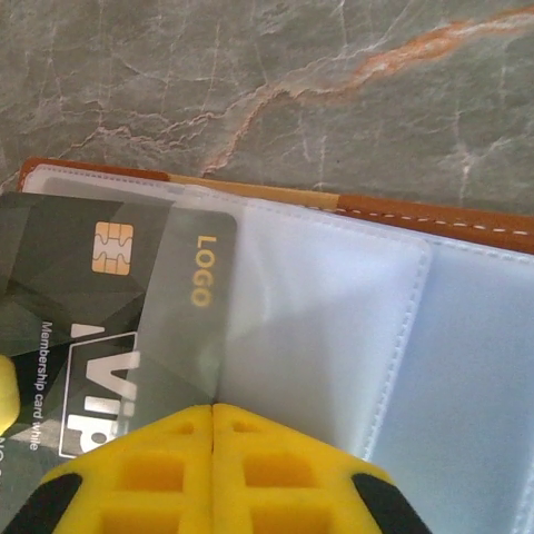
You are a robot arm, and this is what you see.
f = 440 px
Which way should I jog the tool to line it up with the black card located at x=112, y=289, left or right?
left
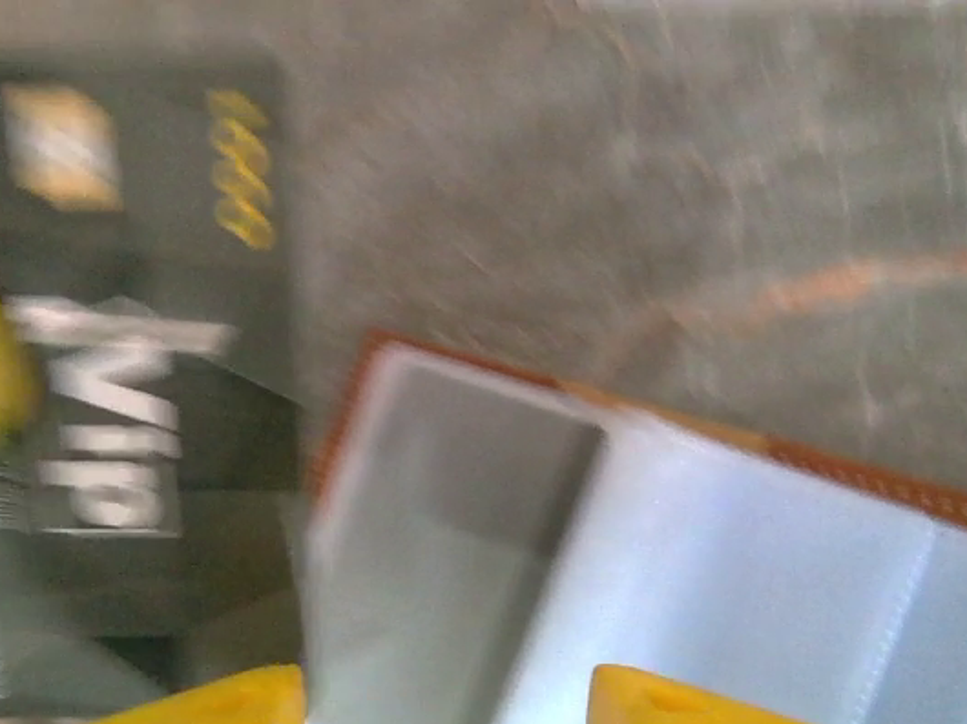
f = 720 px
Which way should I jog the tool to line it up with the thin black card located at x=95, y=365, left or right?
left
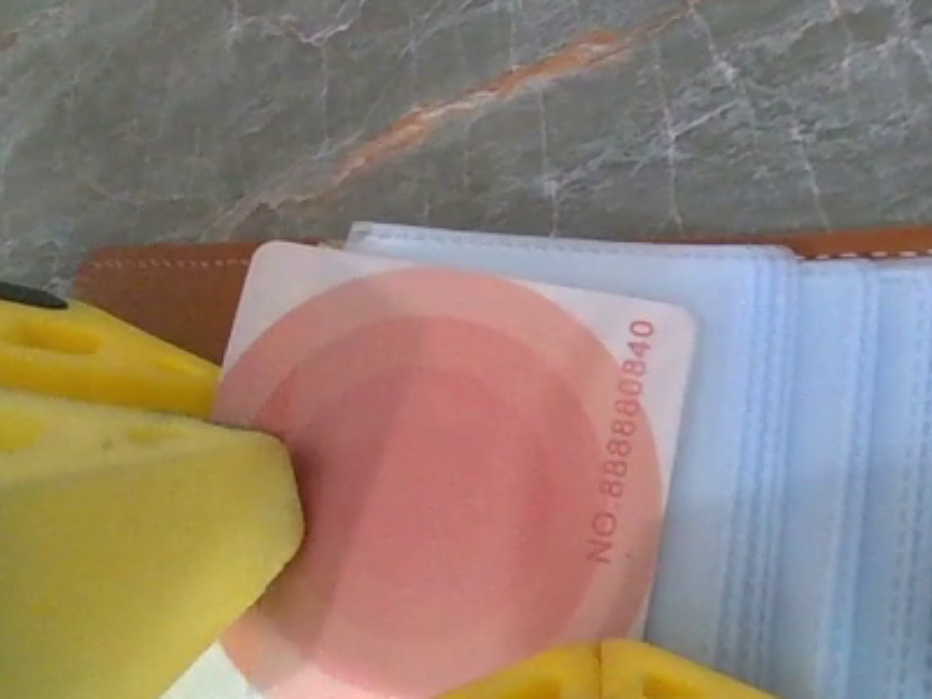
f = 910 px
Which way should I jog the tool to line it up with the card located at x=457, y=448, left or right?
left
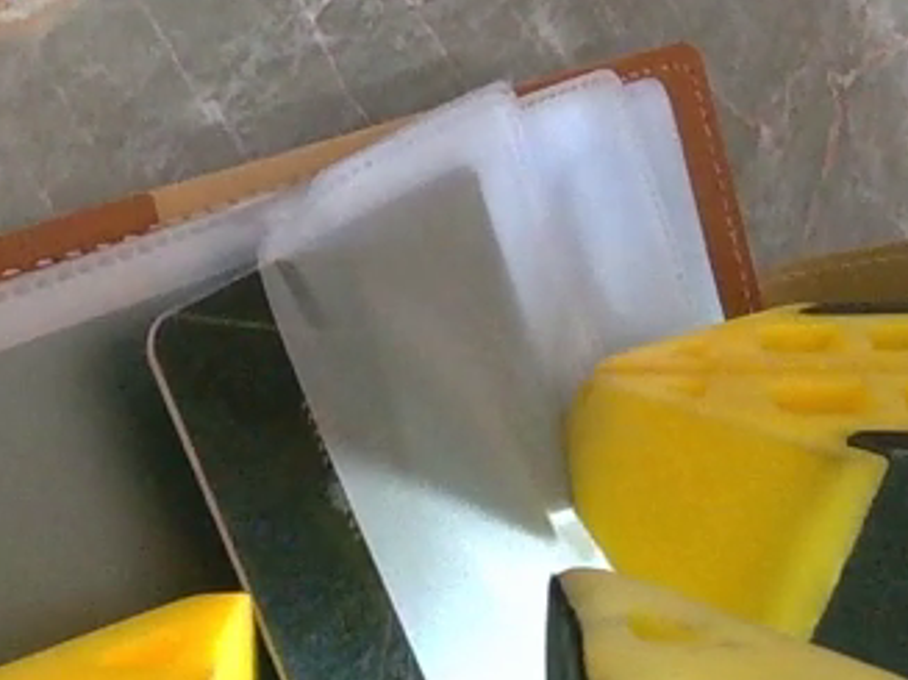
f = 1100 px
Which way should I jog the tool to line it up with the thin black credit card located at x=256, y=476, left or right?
left
